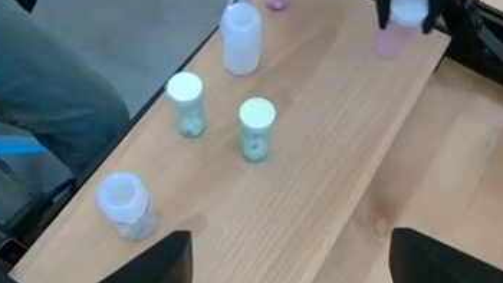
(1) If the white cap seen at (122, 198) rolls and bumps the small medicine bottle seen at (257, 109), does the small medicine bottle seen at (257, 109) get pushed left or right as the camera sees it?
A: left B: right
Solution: B
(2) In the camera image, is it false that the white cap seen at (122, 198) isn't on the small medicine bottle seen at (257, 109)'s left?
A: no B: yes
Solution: B
